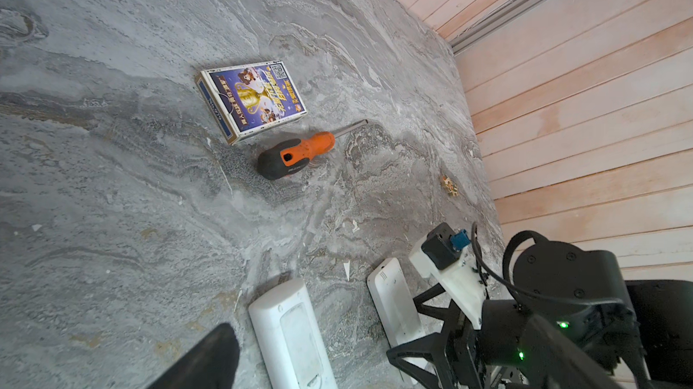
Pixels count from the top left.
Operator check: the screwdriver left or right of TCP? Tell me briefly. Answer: Left for the screwdriver.
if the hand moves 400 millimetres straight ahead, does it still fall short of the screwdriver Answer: nope
